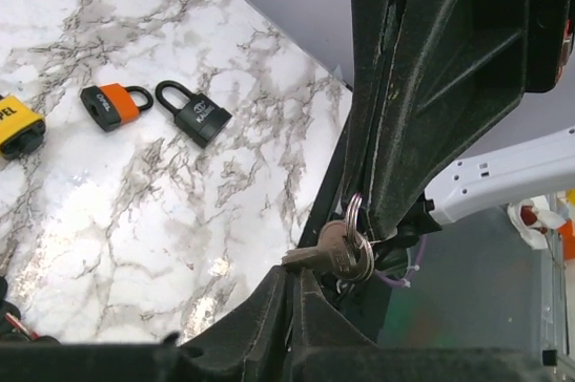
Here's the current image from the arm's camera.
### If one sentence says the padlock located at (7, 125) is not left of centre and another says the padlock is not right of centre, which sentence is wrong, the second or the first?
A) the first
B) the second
A

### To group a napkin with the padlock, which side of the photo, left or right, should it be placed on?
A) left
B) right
A

